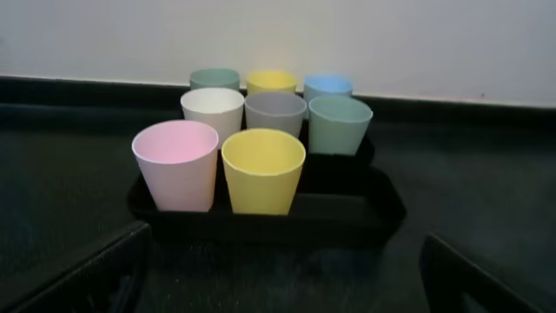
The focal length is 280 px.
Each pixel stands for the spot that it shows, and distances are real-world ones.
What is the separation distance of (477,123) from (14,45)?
84.3 centimetres

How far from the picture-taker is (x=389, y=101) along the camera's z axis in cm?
50.7

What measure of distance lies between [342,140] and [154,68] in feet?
1.178

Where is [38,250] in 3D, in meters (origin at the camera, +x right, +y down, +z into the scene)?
(-0.212, 0.085, 0.253)

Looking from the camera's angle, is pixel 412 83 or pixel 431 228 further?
pixel 412 83

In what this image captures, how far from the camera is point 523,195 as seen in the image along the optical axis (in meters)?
0.369

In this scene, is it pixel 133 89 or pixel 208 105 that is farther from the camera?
pixel 133 89

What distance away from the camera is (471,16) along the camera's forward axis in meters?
0.437

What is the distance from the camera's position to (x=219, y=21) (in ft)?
1.455

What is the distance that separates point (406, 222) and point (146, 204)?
27.9cm

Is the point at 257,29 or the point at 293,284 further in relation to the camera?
the point at 257,29

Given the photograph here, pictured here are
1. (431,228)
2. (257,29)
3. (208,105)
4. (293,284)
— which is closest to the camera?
(293,284)

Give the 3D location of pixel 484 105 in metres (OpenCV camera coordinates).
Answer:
(0.393, -0.096, 0.516)

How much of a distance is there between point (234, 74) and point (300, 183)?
8.98 inches

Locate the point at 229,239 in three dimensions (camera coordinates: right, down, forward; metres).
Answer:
(-0.041, 0.080, 0.273)

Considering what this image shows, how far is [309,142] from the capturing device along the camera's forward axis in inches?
14.31

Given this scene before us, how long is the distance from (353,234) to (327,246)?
30 mm

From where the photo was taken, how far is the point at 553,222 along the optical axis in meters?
0.328

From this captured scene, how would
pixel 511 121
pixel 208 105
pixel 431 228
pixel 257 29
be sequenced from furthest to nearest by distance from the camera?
pixel 511 121, pixel 257 29, pixel 208 105, pixel 431 228

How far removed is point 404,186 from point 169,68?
0.420 metres

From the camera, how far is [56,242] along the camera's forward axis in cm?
26.3

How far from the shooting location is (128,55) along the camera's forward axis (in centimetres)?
48.1

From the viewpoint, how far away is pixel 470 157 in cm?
44.7
